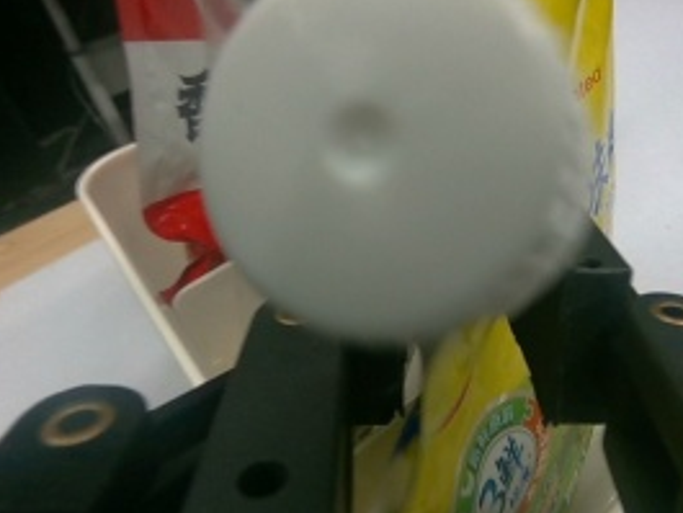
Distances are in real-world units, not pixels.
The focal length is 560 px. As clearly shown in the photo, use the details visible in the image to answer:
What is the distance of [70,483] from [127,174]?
0.220 metres

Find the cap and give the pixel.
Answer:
[393,137]

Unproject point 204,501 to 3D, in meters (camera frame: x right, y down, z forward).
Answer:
(-0.012, 0.022, 0.053)

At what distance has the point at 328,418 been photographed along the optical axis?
0.201ft

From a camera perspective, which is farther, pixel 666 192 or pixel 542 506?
pixel 666 192

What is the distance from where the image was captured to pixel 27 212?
1731mm

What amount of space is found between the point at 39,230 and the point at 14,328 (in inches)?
5.04

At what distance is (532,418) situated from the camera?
0.117 metres

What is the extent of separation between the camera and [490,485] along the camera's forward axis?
115mm

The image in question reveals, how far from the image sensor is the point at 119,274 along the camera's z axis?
1.165 feet

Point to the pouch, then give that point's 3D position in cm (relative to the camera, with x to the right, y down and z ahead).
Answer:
[496, 457], at (3.3, 4.2, 11.4)

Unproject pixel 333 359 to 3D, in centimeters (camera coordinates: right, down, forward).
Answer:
(-0.1, 1.3, 7.0)

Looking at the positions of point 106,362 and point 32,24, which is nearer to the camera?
point 106,362

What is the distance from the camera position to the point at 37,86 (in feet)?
5.898

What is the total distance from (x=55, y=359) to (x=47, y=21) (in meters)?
1.571

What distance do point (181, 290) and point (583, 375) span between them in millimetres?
174

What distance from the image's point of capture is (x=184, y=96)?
223 mm

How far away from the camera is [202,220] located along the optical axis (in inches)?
9.09

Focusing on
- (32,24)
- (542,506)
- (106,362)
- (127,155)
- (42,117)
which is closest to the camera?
(542,506)
